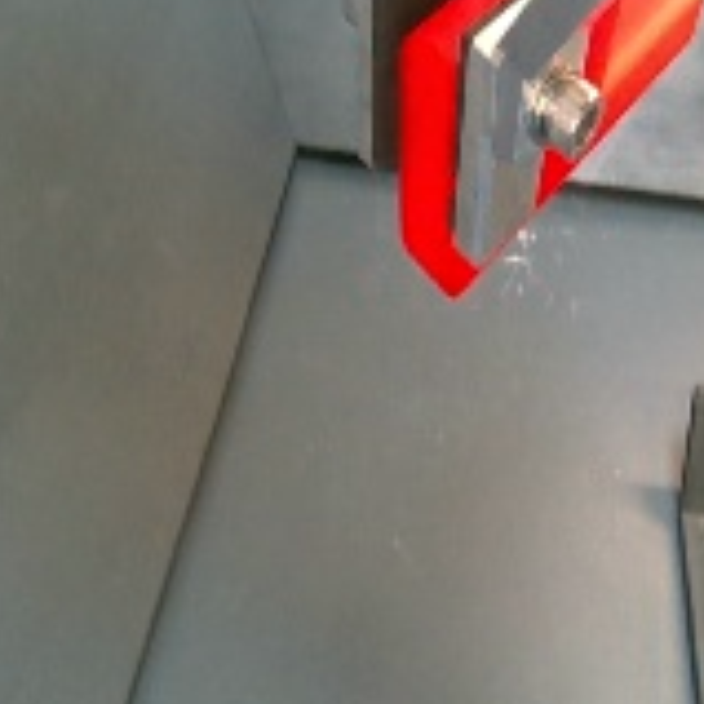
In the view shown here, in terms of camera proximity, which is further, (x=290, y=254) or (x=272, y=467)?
(x=290, y=254)

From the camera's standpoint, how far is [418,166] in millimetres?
146

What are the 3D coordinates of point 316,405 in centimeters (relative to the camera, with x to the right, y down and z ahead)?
(-1.6, 1.8, 32.7)

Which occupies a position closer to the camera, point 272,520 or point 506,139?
point 506,139

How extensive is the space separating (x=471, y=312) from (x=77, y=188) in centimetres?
18.6

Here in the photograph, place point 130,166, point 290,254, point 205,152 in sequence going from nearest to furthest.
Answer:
1. point 130,166
2. point 205,152
3. point 290,254

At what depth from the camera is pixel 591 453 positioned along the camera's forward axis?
0.306m

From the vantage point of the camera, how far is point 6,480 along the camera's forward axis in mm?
246

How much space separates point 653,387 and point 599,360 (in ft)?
0.086

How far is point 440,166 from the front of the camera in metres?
0.141

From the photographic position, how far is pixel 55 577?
25.1 centimetres

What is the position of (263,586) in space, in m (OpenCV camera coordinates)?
(-0.035, 0.071, 0.285)

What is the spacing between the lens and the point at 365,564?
0.945 feet

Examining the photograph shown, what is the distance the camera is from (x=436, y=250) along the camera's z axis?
155 millimetres

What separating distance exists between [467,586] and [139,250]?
0.577ft

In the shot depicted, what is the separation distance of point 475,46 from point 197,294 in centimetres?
22.9

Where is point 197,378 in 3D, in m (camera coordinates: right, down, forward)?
(-0.068, 0.009, 0.315)

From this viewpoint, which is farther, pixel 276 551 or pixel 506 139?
pixel 276 551

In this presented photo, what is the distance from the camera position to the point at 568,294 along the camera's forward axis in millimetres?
352

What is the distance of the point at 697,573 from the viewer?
27.0cm

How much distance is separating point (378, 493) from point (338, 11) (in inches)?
8.35

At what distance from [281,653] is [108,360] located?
0.110 m

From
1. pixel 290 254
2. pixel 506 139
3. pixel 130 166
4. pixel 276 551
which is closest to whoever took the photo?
pixel 506 139
